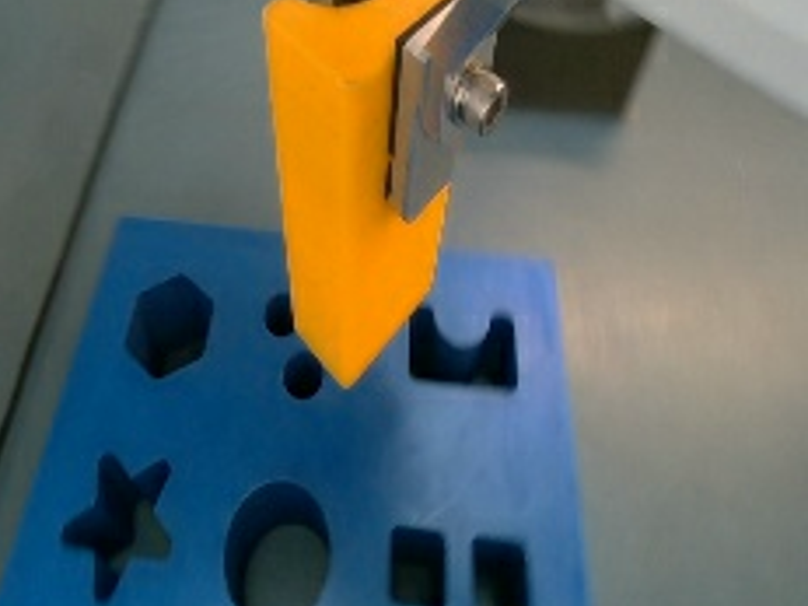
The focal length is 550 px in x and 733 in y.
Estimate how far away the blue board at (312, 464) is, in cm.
23.9
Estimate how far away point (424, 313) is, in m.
0.275
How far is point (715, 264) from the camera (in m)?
0.342
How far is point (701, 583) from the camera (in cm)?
26.2
